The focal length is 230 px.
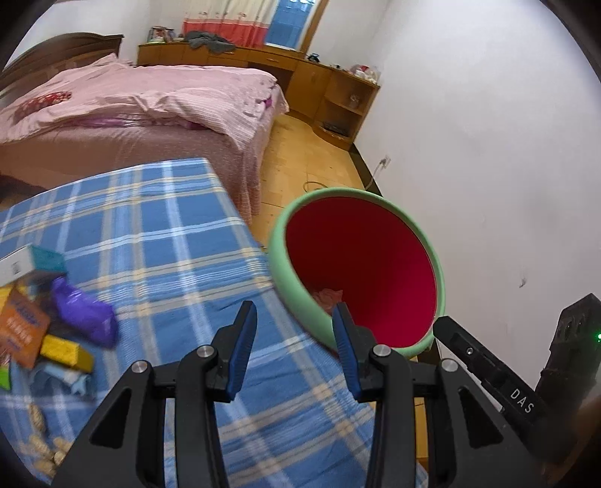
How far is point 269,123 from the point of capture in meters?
0.992

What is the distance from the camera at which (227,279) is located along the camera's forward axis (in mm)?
204

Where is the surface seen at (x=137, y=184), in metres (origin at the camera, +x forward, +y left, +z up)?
(0.250, 0.217, 0.086)

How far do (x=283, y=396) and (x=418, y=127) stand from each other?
150.8cm

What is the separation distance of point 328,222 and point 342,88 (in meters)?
2.417

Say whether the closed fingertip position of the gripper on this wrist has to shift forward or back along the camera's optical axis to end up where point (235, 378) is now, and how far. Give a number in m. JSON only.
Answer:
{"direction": "back", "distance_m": 0.060}

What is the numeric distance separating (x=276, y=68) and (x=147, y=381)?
3157mm

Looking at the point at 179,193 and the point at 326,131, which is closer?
the point at 179,193

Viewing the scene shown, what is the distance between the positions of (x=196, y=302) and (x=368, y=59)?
10.292 feet

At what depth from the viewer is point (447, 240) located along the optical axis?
2.789 ft

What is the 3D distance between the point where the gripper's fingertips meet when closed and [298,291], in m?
0.060

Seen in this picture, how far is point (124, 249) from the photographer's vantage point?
0.605ft

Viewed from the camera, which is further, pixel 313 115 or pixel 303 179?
pixel 313 115

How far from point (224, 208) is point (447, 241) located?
3.090 ft

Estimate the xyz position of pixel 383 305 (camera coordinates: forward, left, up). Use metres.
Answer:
(0.383, -0.153, -0.102)

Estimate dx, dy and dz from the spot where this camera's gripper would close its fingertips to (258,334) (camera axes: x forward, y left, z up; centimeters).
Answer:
(4.7, 3.1, -3.6)

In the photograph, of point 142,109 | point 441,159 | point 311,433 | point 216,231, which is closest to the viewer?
point 311,433

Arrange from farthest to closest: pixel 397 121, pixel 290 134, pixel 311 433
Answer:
1. pixel 290 134
2. pixel 397 121
3. pixel 311 433

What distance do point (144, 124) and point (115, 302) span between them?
723 mm

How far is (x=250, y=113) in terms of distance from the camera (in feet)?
2.274

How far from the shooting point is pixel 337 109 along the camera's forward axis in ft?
7.180

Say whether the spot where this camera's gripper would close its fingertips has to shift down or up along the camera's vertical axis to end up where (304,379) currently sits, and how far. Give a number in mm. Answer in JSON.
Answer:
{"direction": "down", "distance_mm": 69}

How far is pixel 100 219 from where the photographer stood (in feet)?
0.640

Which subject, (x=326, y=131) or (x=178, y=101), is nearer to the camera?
(x=178, y=101)

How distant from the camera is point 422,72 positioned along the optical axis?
1.071m

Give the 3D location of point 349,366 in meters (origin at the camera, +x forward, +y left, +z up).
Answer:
(0.080, -0.020, -0.046)

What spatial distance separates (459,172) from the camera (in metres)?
0.812
